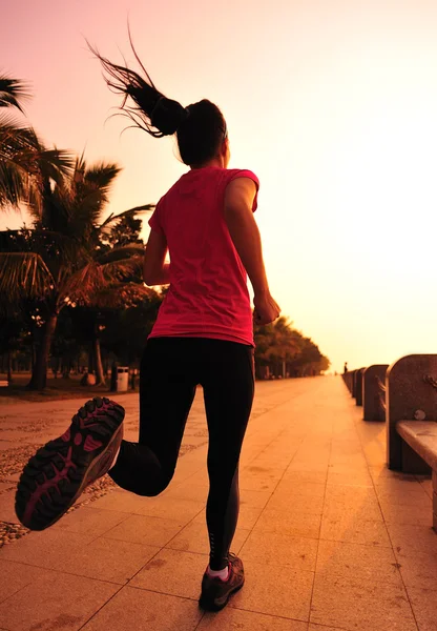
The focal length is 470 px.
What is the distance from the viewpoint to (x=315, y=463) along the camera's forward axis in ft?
17.3

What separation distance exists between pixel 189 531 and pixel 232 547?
1.17 feet

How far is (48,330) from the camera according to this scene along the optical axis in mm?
16812

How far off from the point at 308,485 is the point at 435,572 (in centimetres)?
188

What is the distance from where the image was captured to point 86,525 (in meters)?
3.08

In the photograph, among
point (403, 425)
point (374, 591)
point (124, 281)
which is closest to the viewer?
point (374, 591)

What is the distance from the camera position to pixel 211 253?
6.02ft

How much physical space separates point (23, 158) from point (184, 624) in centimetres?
1078

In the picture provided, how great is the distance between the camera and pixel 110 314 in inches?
960

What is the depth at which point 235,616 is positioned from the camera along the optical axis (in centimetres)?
194

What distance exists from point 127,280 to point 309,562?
2106 centimetres

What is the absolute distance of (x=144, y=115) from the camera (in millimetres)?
2035

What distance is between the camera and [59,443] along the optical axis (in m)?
1.40

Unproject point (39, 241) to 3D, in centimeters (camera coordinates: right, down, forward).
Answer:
(-560, -231, 1471)

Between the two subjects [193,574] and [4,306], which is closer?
[193,574]

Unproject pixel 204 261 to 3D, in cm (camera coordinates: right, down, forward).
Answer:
(-6, -21, 184)

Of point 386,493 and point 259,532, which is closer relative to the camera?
point 259,532

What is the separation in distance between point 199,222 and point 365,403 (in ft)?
28.7

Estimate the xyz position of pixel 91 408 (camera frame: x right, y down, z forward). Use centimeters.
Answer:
(-40, 29, 147)

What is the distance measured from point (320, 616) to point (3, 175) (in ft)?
33.3

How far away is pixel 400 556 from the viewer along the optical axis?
2.61 meters

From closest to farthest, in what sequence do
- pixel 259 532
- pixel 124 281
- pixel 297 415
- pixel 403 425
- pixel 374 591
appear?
pixel 374 591 < pixel 259 532 < pixel 403 425 < pixel 297 415 < pixel 124 281
